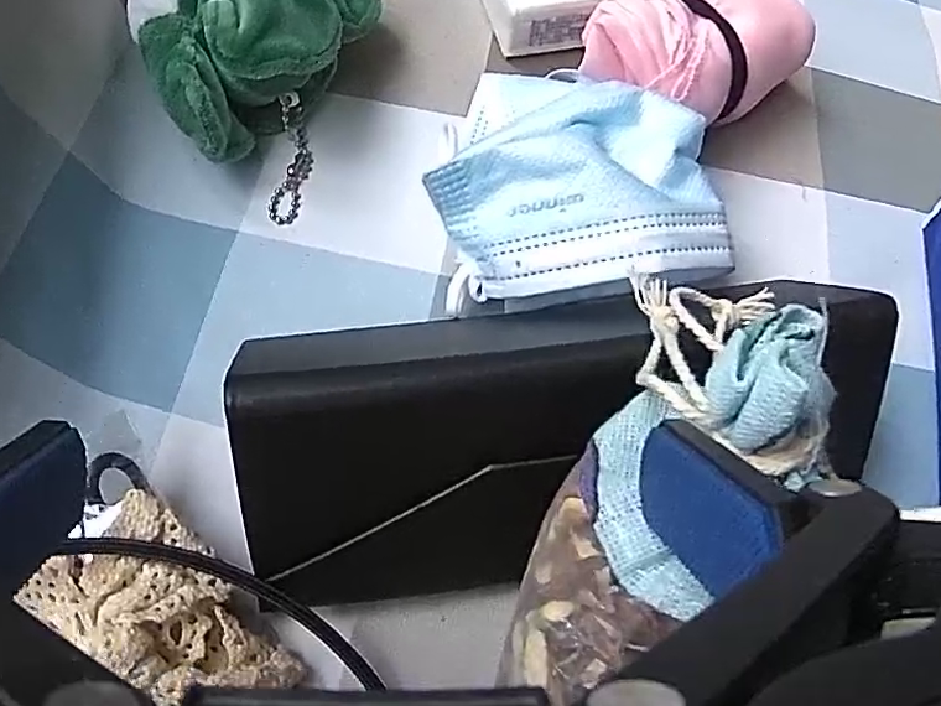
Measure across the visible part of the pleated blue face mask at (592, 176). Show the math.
Actual size ≈ 7.3 cm
Endpoints: (431, 198), (697, 163)
Apparent size = √((697 − 431)² + (198 − 163)²) = 268 px
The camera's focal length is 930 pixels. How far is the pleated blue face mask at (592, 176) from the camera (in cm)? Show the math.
Depth = focal length × actual size ÷ apparent size = 930 × 7.3 ÷ 268 = 25.3 cm
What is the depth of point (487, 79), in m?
0.287
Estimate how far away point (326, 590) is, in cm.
20.3
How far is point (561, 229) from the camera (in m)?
0.233
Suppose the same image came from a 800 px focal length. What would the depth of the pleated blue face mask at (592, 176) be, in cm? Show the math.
Depth = focal length × actual size ÷ apparent size = 800 × 7.3 ÷ 268 = 21.8 cm
